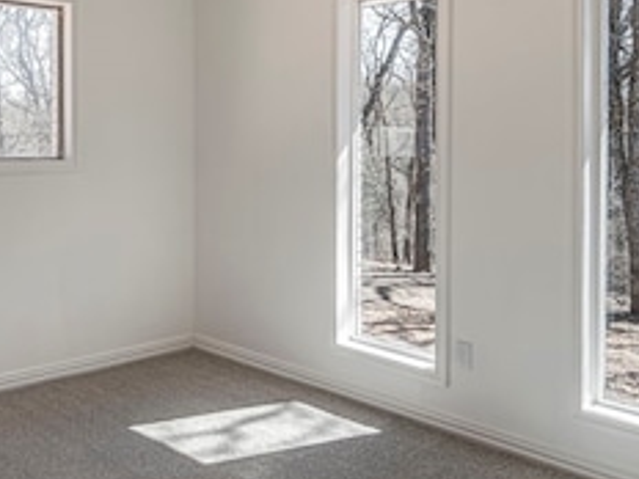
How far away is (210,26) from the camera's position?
4821 millimetres

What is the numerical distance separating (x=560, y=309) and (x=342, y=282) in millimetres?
1170

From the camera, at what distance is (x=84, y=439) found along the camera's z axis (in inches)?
142

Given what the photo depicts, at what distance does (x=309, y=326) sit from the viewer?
454 centimetres

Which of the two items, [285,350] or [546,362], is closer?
[546,362]

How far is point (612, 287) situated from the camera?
11.7 feet

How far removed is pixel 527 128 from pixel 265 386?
1.89 m

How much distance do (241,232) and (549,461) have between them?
2.00 m

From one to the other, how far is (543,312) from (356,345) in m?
1.06

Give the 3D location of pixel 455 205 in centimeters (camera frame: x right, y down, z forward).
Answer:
(58, -17, 387)

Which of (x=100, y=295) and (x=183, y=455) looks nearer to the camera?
(x=183, y=455)

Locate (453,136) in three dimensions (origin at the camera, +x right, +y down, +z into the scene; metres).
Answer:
(0.57, -0.47, 3.84)

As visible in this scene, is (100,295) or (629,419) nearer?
(629,419)

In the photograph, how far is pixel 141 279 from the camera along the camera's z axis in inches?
191

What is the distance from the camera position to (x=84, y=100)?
14.5 feet

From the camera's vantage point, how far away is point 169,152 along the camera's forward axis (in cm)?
490

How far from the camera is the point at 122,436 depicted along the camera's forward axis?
3673 mm

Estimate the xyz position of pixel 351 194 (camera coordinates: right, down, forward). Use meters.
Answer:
(0.14, -0.25, 4.38)

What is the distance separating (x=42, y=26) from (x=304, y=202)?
1.72 metres

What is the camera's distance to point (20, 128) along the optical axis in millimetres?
4222

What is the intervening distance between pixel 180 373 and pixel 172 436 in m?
0.93
